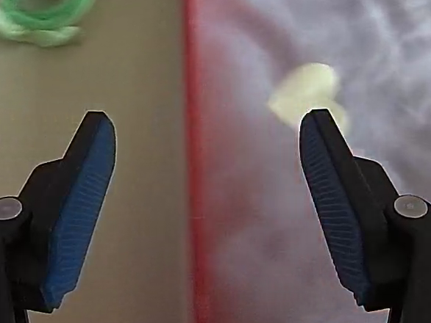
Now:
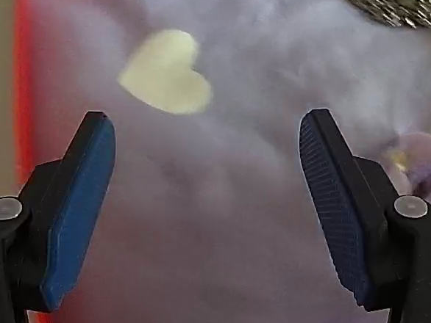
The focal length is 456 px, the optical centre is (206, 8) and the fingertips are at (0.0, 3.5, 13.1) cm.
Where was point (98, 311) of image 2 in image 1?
[242, 316]
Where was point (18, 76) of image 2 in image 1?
[192, 92]
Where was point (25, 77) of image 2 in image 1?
[191, 95]
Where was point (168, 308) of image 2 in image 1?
[304, 314]
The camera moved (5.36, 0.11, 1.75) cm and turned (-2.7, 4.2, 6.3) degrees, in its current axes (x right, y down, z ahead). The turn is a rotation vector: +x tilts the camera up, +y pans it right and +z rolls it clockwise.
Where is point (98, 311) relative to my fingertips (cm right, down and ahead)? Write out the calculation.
Match in image 1: (242, 316)
Lens distortion: too large to triangulate
Depth by eye ≈ 13.4 cm
Right of the camera ≈ -3.9 cm
Down from the camera ≈ 10.9 cm
Offset = (right, down, depth) − fingertips = (-3.9, 10.9, 13.4) − (0.0, 3.5, 13.1) = (-3.9, 7.4, 0.3) cm
If I closed now, would that point be between the fingertips? no
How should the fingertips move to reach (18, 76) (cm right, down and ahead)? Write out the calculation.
Match in image 1: (192, 92)
Lens distortion: too large to triangulate
Depth by eye ≈ 15.2 cm
Right of the camera ≈ -6.8 cm
Down from the camera ≈ 2.5 cm
Offset = (right, down, depth) − fingertips = (-6.8, 2.5, 15.2) − (0.0, 3.5, 13.1) = (-6.8, -1.0, 2.1) cm
If I closed now, would that point be between the fingertips? no
